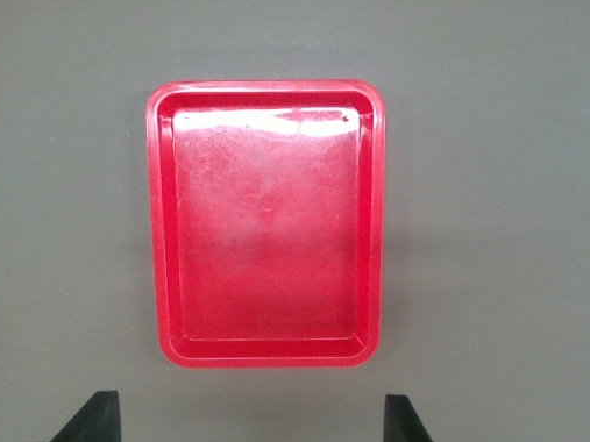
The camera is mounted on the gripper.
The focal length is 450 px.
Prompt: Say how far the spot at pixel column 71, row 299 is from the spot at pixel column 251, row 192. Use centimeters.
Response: about 26.5 centimeters

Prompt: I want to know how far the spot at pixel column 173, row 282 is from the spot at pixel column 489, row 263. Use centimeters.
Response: about 38.7 centimeters

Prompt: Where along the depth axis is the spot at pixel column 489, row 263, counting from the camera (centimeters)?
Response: about 55.7 centimeters

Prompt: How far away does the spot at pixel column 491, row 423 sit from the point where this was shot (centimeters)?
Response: about 58.4 centimeters

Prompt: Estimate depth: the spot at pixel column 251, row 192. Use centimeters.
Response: about 54.0 centimeters

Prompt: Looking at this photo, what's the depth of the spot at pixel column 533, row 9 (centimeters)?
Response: about 52.1 centimeters

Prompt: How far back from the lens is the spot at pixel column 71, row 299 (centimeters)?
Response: about 55.4 centimeters

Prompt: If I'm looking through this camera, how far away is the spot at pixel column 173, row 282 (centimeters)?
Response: about 53.7 centimeters

